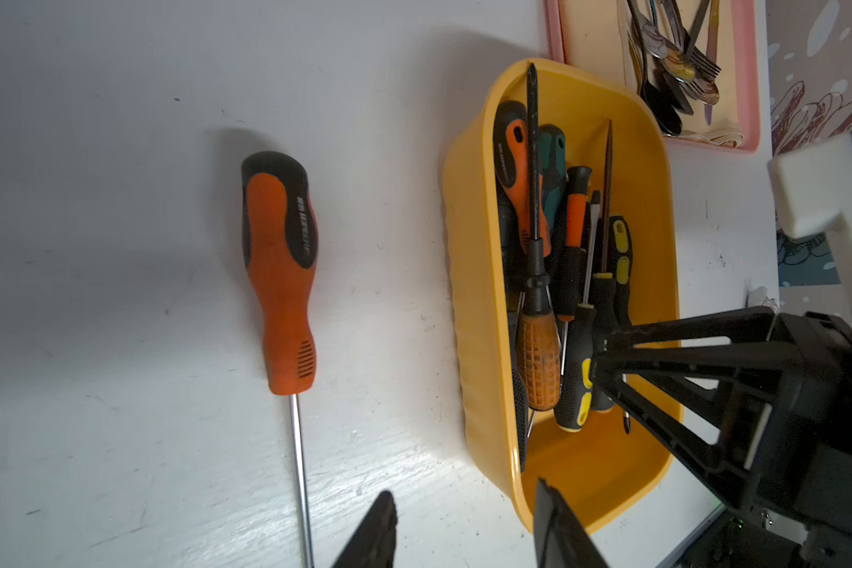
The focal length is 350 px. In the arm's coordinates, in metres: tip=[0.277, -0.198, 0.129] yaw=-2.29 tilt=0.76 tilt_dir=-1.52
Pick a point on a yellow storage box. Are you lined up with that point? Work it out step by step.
Yellow storage box: pixel (605, 466)
Going straight down, the gripper lands at: (347, 411)
Error right in the image: about 0.164 m
Error up in the image: about -0.051 m
Image right, in the arm's axes = (cos(yaw), sin(yaw)) = (cos(-2.29), sin(-2.29)) = (-0.659, -0.752)
Image up, in the arm's axes = (-sin(yaw), cos(yaw)) = (0.752, -0.659)
Move = error right * image right + error up * image up = 0.164 * (-0.659, -0.752) + (-0.051) * (0.752, -0.659) = (-0.146, -0.090) m
Goal = tip + move = (0.277, -0.198) + (-0.146, -0.090) = (0.131, -0.288) m
Length of the move = sqrt((-0.146)^2 + (-0.090)^2) = 0.172 m
Lined up (within 0.02 m)? 0.172 >= 0.02, so no
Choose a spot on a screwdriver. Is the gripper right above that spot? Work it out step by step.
Screwdriver: pixel (279, 222)
Going straight down, the gripper lands at: (347, 411)
Error right in the image: about -0.038 m
Error up in the image: about 0.085 m
Image right, in the arm's axes = (cos(yaw), sin(yaw)) = (cos(-2.29), sin(-2.29)) = (-0.659, -0.752)
Image up, in the arm's axes = (-sin(yaw), cos(yaw)) = (0.752, -0.659)
Move = error right * image right + error up * image up = -0.038 * (-0.659, -0.752) + 0.085 * (0.752, -0.659) = (0.089, -0.027) m
Goal = tip + move = (0.277, -0.198) + (0.089, -0.027) = (0.366, -0.225) m
Length of the move = sqrt(0.089^2 + (-0.027)^2) = 0.093 m
Lined up (within 0.02 m)? 0.093 >= 0.02, so no
